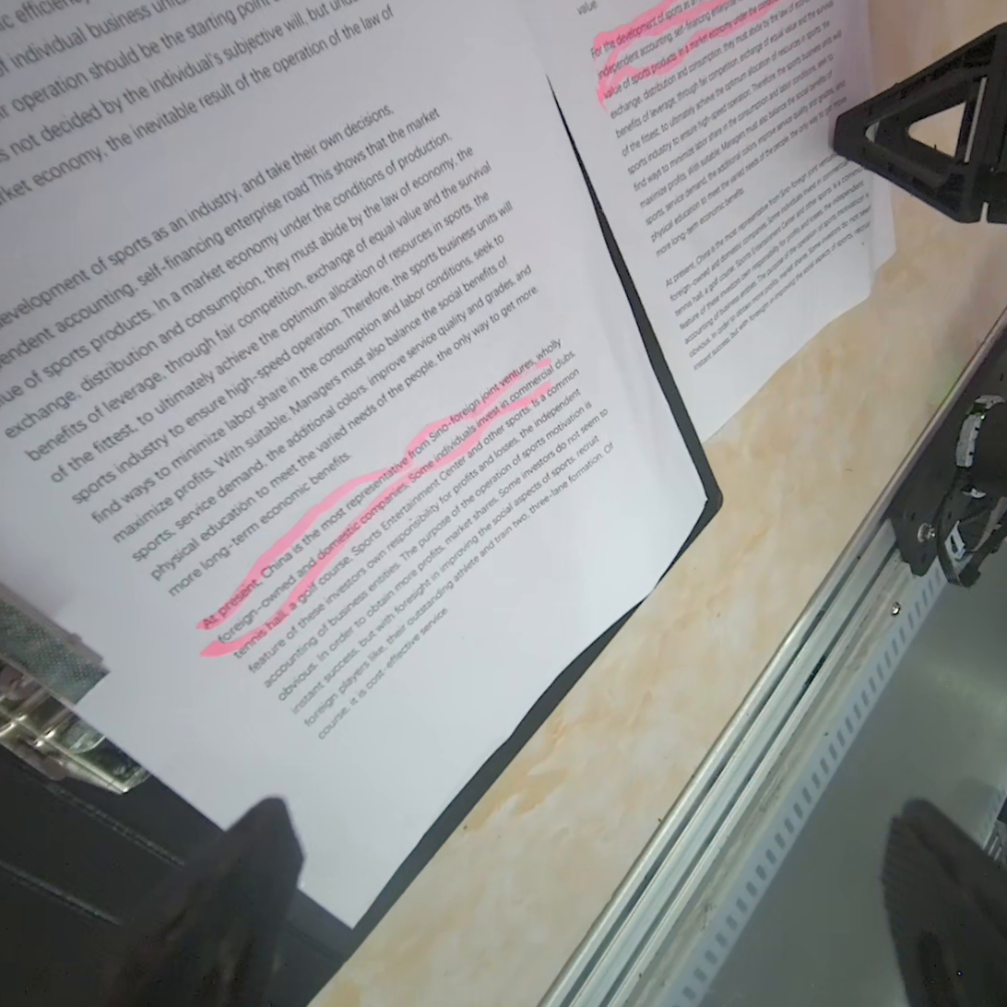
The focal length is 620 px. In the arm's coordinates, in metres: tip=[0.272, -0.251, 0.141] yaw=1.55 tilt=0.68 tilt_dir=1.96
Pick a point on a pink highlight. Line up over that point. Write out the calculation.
Pink highlight: pixel (491, 407)
Where the gripper would land: (336, 577)
Error right in the image ≈ 0.056 m
Error up in the image ≈ 0.047 m
Image right, in the arm's axes = (cos(yaw), sin(yaw)) = (cos(1.55), sin(1.55)) = (0.021, 1.000)
Image up, in the arm's axes = (-sin(yaw), cos(yaw)) = (-1.000, 0.021)
Move = error right * image right + error up * image up = 0.056 * (0.021, 1.000) + 0.047 * (-1.000, 0.021) = (-0.046, 0.057) m
Target = tip + move = (0.272, -0.251) + (-0.046, 0.057) = (0.226, -0.194) m
Distance to move = sqrt((-0.046)^2 + 0.057^2) = 0.073 m
Lined up before the move (within 0.02 m)? 0.073 >= 0.02, so no
